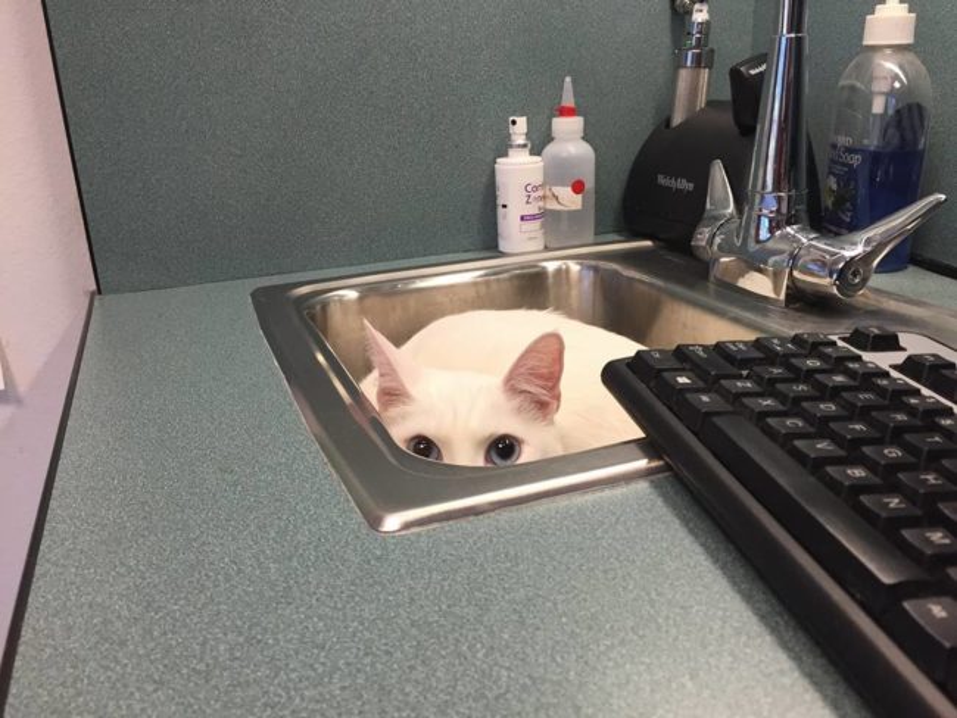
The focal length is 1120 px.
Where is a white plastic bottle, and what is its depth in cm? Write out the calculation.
Pixel: (569, 178)
Endpoints: (567, 78), (569, 246)
Span in pixels = √((569 - 567)² + (246 - 78)²) = 168 px
Actual span ≈ 19.0 cm
Depth = focal length · actual span / span in pixels = 1120 · 19.0 / 168 = 126.7 cm
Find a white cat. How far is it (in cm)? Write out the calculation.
Pixel: (498, 386)
Endpoints: (362, 386), (610, 395)
Span in pixels = √((610 - 362)² + (395 - 386)²) = 248 px
Actual span ≈ 21.5 cm
Depth = focal length · actual span / span in pixels = 1120 · 21.5 / 248 = 97.1 cm
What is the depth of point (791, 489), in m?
0.655
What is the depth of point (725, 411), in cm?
72.5
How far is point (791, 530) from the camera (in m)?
0.644
